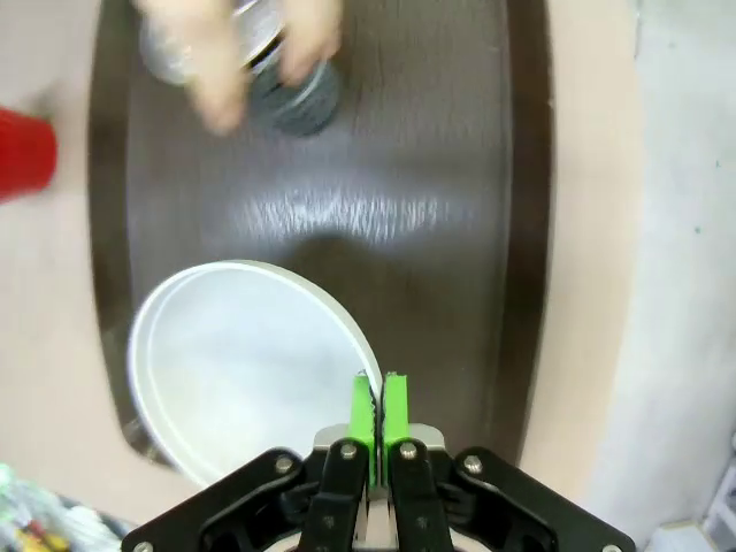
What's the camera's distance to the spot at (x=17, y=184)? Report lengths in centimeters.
Approximately 22.4 cm
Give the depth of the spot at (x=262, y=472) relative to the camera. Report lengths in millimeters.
Approximately 91 mm
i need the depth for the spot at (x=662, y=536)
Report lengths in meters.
Approximately 1.174 m
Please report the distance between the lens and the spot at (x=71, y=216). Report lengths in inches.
Approximately 10.4 in
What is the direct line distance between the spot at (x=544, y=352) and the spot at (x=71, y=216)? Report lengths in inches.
Approximately 14.1 in
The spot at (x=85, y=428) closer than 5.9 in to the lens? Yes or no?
No
